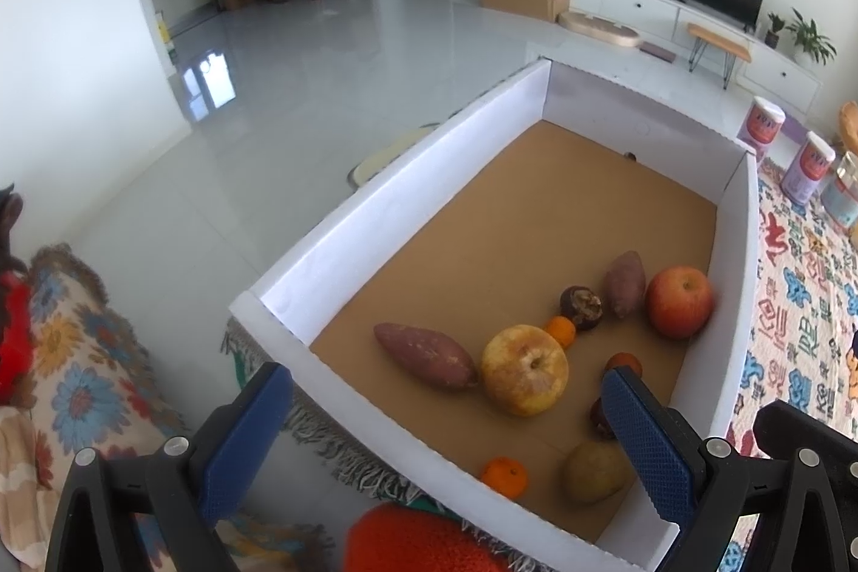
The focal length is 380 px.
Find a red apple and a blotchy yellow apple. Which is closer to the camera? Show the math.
Red apple: pixel (680, 294), depth: about 27.5 cm
Blotchy yellow apple: pixel (522, 365), depth: about 24.5 cm
Depths: 24.5 < 27.5
Closer to the camera: blotchy yellow apple
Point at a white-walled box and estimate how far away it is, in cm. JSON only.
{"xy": [296, 299], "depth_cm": 26.3}
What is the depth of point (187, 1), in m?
3.045
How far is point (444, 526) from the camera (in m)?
0.214
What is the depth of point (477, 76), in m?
1.702
